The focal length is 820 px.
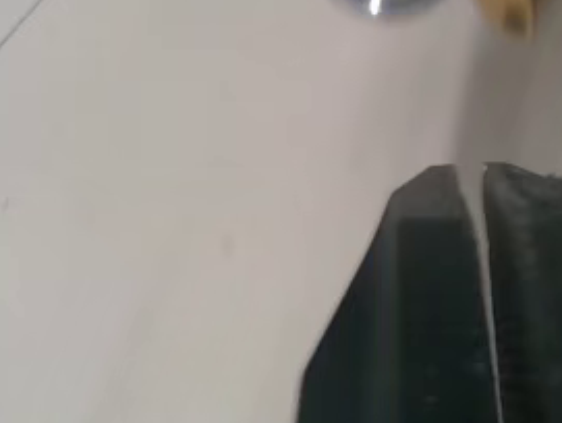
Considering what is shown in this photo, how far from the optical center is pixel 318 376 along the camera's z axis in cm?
7.0

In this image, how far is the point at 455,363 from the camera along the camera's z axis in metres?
0.064

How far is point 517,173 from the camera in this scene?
0.292ft

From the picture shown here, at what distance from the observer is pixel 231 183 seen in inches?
10.30

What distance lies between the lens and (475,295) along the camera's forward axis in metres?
0.069

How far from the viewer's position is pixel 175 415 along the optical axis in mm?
218

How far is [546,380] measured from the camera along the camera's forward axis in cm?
6.3

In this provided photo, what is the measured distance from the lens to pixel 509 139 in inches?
9.36

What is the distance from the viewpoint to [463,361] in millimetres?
64

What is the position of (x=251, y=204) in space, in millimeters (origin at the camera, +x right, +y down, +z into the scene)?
(-8, -3, 254)

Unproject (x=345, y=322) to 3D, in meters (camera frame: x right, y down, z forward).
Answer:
(0.006, 0.010, 0.072)

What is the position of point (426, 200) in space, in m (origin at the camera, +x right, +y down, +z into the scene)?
(0.015, -0.001, 0.082)
